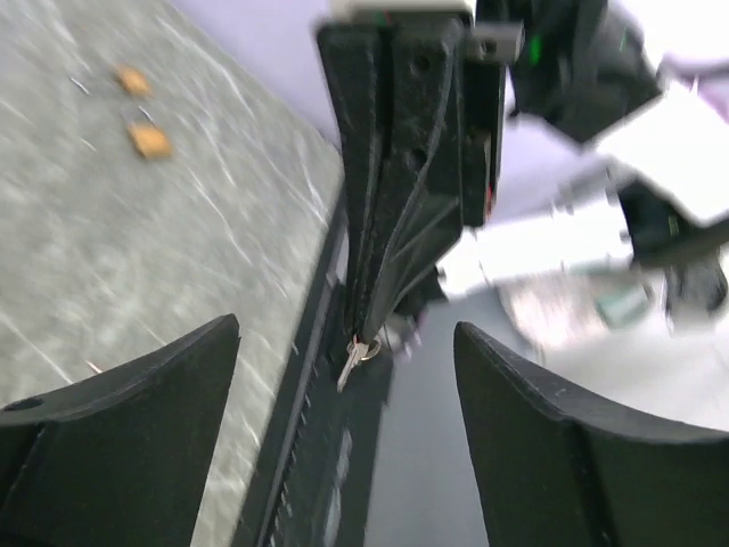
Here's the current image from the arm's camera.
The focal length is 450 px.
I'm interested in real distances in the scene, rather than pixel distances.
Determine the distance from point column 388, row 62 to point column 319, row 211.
475mm
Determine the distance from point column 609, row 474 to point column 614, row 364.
1592mm
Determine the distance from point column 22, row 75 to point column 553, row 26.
456mm
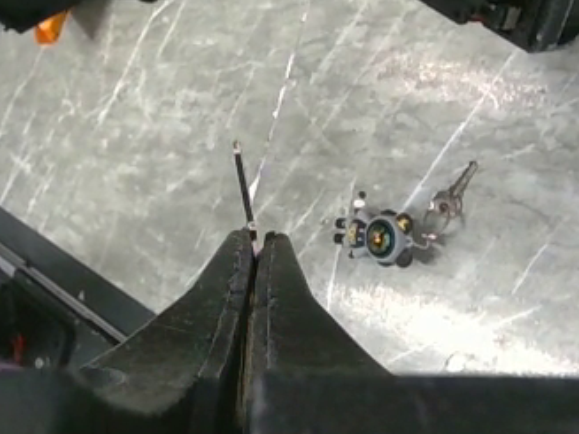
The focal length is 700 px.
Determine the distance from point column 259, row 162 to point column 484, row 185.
163mm
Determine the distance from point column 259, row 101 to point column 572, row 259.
233mm
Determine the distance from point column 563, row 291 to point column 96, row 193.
394mm
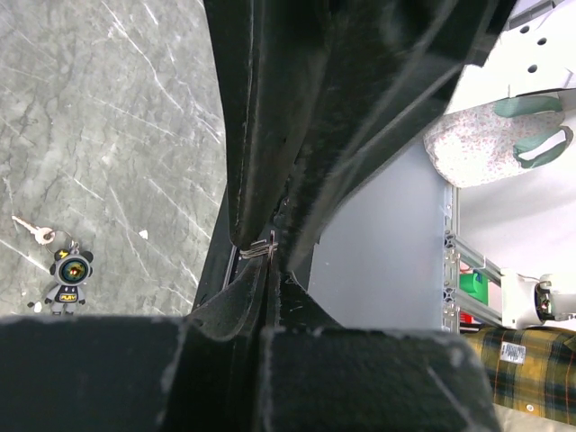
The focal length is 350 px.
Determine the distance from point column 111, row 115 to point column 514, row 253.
1843mm
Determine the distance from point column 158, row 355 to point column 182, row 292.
357mm
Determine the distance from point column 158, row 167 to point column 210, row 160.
64mm
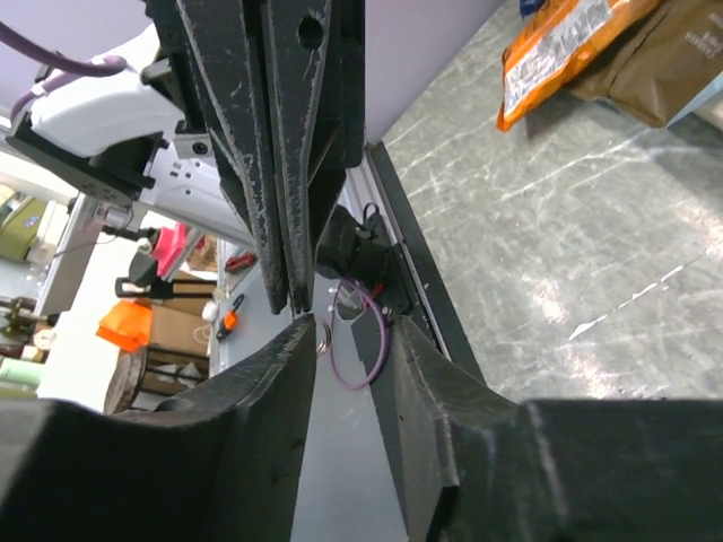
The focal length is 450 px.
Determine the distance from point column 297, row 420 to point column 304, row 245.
49mm
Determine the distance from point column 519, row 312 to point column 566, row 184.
150mm
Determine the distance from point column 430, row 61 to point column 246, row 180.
717mm
